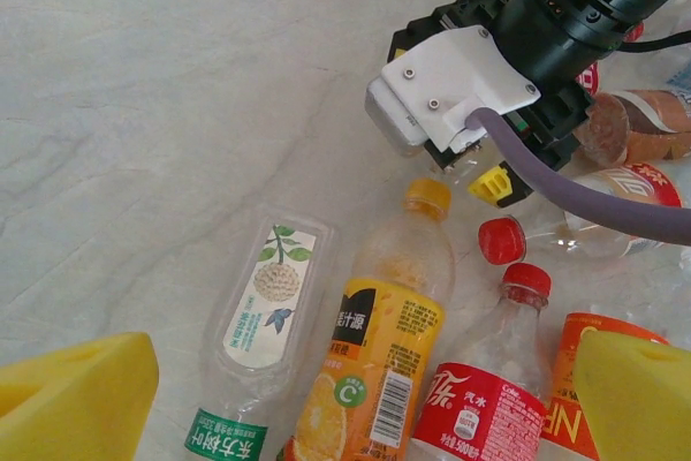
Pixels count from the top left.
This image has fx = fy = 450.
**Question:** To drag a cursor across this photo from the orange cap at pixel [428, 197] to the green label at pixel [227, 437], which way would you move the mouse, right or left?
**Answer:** Left

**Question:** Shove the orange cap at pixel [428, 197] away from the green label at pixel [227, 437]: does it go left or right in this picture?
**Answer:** Right

